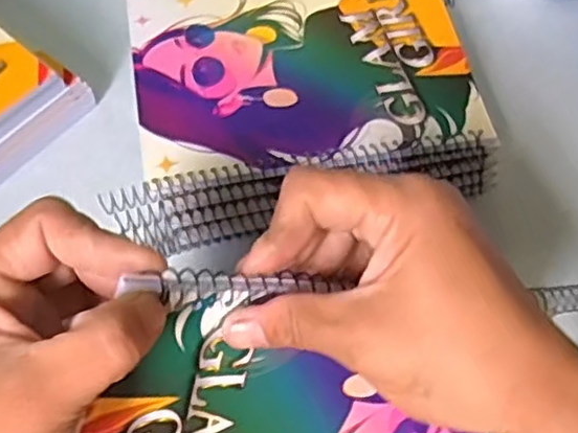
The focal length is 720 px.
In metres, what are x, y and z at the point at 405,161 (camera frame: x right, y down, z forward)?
(0.065, -0.031, 0.395)

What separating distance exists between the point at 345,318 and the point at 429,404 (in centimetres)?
3.7

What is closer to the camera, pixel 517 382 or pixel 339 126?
pixel 517 382

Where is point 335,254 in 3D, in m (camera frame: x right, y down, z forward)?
(0.018, 0.014, 0.270)

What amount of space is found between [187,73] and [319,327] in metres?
0.232

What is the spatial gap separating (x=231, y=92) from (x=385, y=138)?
0.093 metres

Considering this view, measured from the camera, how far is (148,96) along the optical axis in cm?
41.3

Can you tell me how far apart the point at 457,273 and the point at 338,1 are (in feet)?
0.905

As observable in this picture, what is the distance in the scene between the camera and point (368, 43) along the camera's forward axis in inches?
17.06

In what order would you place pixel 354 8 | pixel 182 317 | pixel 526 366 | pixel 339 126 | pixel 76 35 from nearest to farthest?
pixel 526 366 < pixel 182 317 < pixel 339 126 < pixel 354 8 < pixel 76 35

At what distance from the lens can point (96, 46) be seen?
50.4 centimetres

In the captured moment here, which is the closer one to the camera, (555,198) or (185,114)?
(185,114)

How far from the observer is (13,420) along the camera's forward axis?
198 millimetres

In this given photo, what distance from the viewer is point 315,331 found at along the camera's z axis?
0.778 feet

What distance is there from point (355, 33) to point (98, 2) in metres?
0.206

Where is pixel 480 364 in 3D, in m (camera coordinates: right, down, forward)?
(0.057, 0.044, 0.216)

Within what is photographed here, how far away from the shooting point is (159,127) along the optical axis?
1.316ft

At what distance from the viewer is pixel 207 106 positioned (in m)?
0.409

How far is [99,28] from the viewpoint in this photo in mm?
512

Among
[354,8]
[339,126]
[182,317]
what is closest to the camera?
[182,317]

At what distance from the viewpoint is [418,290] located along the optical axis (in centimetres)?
22.1

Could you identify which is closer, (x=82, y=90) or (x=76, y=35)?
(x=82, y=90)
